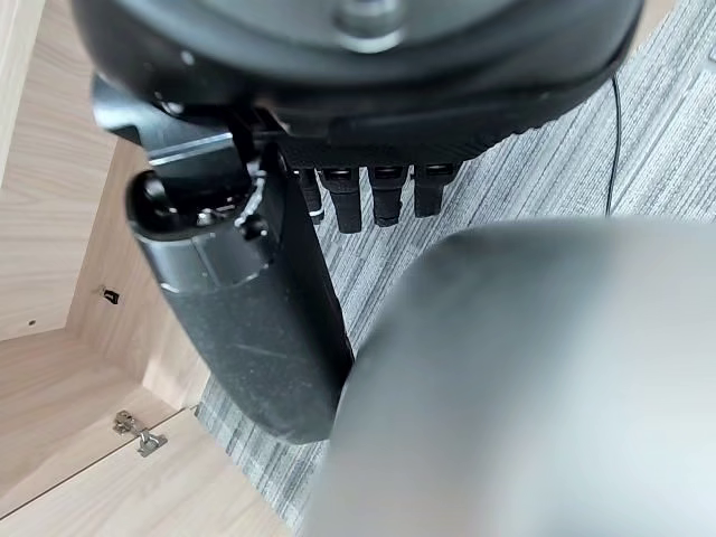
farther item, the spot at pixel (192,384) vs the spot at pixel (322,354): the spot at pixel (192,384)
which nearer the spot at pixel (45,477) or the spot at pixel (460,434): the spot at pixel (460,434)
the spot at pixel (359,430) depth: 0.08 m
